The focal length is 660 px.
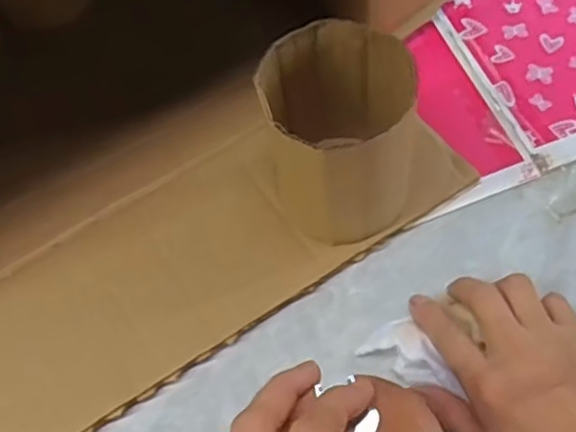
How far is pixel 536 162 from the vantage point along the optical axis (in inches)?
17.54

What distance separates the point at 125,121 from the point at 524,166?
0.966 feet

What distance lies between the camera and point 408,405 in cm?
27.8

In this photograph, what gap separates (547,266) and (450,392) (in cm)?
11.1

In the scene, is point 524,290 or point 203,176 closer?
point 524,290

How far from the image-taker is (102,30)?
549 millimetres

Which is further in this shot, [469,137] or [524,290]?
[469,137]

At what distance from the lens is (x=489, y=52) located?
50.0cm

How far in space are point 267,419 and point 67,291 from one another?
0.214m

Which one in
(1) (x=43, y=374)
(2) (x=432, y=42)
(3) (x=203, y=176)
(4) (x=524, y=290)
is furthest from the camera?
(2) (x=432, y=42)

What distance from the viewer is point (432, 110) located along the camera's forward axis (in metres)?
0.479

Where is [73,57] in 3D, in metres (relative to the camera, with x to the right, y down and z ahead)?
(-0.168, -0.124, 0.543)

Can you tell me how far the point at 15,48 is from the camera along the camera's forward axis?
1.766 ft

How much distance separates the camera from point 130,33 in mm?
547

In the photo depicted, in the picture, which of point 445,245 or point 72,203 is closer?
point 445,245

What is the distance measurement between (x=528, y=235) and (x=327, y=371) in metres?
0.159

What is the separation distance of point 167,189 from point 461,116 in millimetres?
214

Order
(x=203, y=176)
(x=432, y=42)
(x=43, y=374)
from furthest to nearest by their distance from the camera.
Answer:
(x=432, y=42) > (x=203, y=176) > (x=43, y=374)

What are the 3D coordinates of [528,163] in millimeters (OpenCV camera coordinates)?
(165, -36, 446)

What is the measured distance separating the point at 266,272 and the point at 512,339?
16.1 centimetres

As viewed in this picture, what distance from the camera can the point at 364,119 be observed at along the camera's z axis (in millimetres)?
432

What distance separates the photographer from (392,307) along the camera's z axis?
1.335 ft

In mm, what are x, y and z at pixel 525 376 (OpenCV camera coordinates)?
(118, 79, 317)
